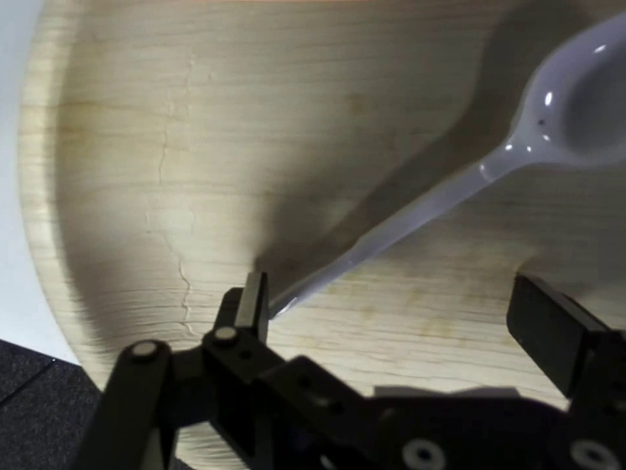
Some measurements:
How far does the camera sit from the point at (502, 126)? Answer in a sentence.
From the lens, the point at (502, 126) is about 0.144 meters away.
How far does the camera sit from the point at (404, 204)? Answer in a sentence.
From the lens, the point at (404, 204) is about 0.154 meters away.
How far does the camera sit from the point at (53, 258)? Answer in a sentence.
From the lens, the point at (53, 258) is about 0.167 meters away.
How far does the camera sit from the point at (445, 128)? Answer in a sentence.
From the lens, the point at (445, 128) is about 0.146 meters away.
How far does the camera sit from the point at (48, 237)? Answer in a sentence.
From the lens, the point at (48, 237) is about 0.164 meters away.
How far does the camera sit from the point at (19, 276)? Answer in a sentence.
From the lens, the point at (19, 276) is about 0.179 meters away.
